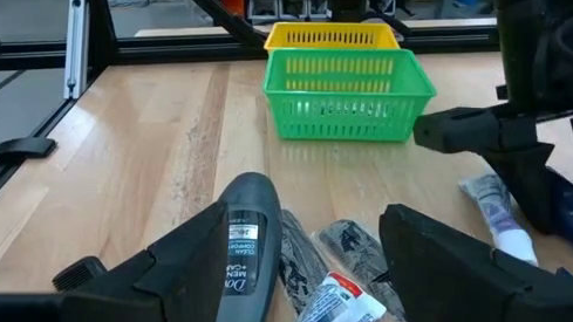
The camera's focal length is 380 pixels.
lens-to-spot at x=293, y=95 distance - 0.332 m.
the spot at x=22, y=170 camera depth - 0.332 m.
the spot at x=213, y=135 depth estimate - 0.384 m.
